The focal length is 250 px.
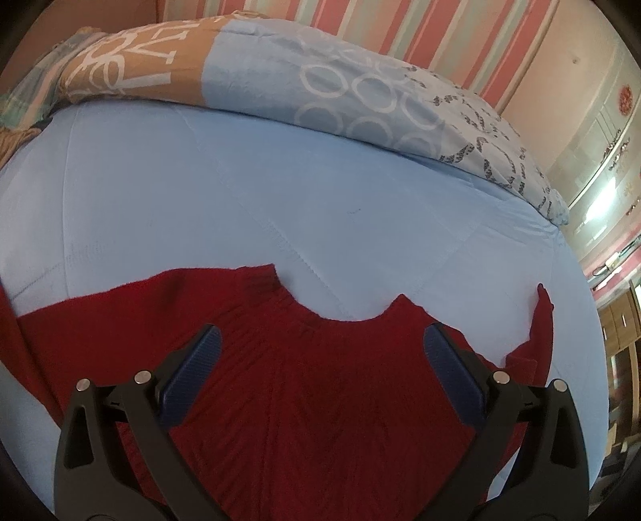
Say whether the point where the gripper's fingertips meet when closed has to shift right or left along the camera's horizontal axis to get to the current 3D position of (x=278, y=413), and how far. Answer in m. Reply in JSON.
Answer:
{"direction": "left", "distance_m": 0.033}

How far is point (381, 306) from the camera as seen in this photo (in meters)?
0.248

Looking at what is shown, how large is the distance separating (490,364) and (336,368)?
0.689ft

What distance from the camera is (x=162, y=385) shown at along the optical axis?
0.061 meters

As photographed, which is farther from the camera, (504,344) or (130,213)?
(504,344)

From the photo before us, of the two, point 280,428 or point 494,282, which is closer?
point 280,428

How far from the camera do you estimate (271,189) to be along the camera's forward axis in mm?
304

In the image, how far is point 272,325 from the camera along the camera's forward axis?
198 mm

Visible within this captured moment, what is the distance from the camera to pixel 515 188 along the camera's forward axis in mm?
506

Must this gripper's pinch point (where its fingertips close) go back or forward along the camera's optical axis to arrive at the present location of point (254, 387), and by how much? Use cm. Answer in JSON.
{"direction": "forward", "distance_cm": 3.5}

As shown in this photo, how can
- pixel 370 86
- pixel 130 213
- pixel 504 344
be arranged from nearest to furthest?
1. pixel 130 213
2. pixel 504 344
3. pixel 370 86

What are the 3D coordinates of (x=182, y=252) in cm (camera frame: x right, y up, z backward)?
(-13.9, 0.4, -22.0)

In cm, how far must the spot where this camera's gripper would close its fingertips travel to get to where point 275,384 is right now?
8.2

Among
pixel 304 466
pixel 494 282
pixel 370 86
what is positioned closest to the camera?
pixel 304 466

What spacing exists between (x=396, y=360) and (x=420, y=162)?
1.368 feet

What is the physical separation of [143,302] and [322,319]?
0.538 ft

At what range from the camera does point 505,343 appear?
265 millimetres

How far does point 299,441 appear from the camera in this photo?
14.7cm

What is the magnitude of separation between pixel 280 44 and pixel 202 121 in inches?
8.63

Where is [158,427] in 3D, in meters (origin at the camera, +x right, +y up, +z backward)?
(-0.044, -0.046, -0.044)

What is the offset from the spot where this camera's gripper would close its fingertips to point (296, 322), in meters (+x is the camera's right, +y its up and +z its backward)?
(-0.022, -0.020, -0.077)

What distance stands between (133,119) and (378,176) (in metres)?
0.498

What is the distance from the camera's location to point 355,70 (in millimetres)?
379

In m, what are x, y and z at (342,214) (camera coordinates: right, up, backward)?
(0.027, 0.053, -0.311)

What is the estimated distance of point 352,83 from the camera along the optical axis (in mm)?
379

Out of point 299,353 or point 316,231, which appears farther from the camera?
point 316,231

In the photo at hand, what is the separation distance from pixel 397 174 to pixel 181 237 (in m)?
0.361
